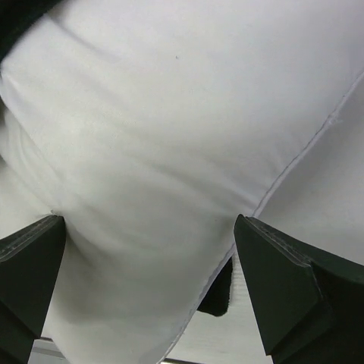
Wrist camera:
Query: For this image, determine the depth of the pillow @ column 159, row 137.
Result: 14 centimeters
